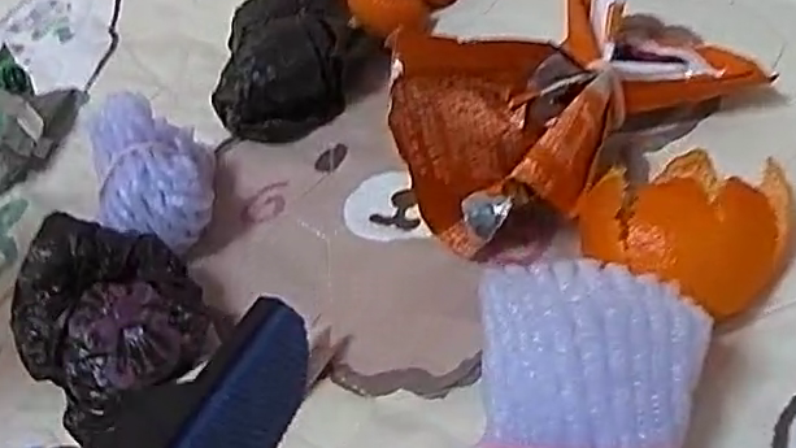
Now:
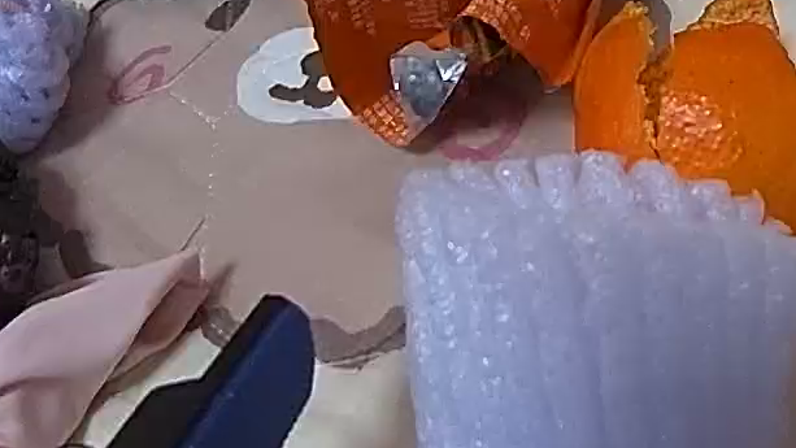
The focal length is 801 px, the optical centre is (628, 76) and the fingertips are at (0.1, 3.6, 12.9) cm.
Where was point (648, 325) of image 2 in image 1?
[607, 342]
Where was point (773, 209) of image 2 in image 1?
[689, 291]
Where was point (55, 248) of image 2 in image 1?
[212, 323]
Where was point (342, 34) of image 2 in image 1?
[428, 183]
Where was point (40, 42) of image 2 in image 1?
[196, 178]
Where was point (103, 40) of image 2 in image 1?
[230, 173]
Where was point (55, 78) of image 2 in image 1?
[206, 204]
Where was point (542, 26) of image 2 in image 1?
[559, 180]
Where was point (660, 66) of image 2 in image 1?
[630, 207]
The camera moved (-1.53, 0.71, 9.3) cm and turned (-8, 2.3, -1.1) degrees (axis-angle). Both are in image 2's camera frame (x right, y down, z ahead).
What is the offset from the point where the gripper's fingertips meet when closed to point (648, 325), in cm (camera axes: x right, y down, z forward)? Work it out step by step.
Same point in image 1: (607, 342)
Lens distortion: too large to triangulate
Depth ≈ 9.0 cm
Right of the camera = (x - centre x) * depth / focal length = (648 - 628) * 9.0 / 801 = 0.2 cm
Down from the camera = (y - centre y) * depth / focal length = (325 - 76) * 9.0 / 801 = 2.8 cm
Offset = (right, down, depth) - fingertips = (0.2, 2.8, 9.0) - (0.1, 3.6, 12.9) = (0.1, -0.8, -3.9) cm
Would the fingertips close on that exact spot? maybe
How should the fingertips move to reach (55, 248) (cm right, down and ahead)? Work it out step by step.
Same point in image 1: (212, 323)
Lens distortion: too large to triangulate
Depth ≈ 16.9 cm
Right of the camera ≈ -15.3 cm
Down from the camera ≈ 4.6 cm
Offset = (right, down, depth) - fingertips = (-15.3, 4.6, 16.9) - (0.1, 3.6, 12.9) = (-15.4, 1.0, 4.0) cm
Would the fingertips close on that exact spot? no
